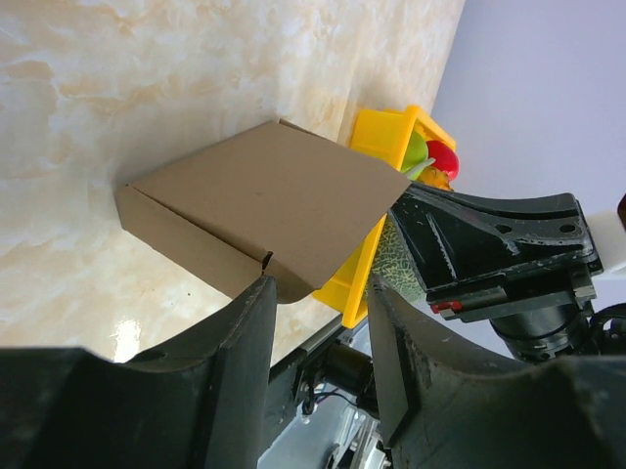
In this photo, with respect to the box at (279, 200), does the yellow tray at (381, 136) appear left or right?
right
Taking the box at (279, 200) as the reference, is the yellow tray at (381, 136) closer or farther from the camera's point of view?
farther
